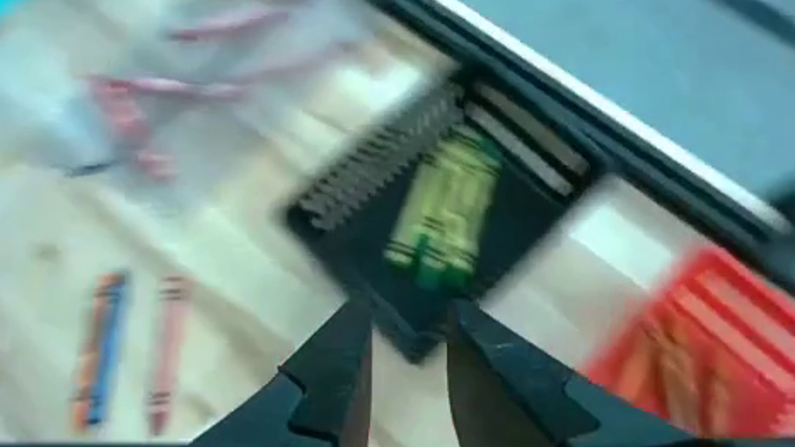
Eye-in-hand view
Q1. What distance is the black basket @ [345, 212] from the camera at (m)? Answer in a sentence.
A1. The z-distance from the camera to the black basket @ [345, 212] is 0.338m.

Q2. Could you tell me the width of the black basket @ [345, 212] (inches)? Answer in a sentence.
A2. Side to side, the width of the black basket @ [345, 212] is about 5.9in.

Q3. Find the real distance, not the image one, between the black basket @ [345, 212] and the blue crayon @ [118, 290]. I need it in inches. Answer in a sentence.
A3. The estimated distance from the blue crayon @ [118, 290] to the black basket @ [345, 212] is 5.8in.

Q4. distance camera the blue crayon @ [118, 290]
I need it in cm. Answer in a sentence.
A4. Measured from the camera, the blue crayon @ [118, 290] is 34.1cm away.

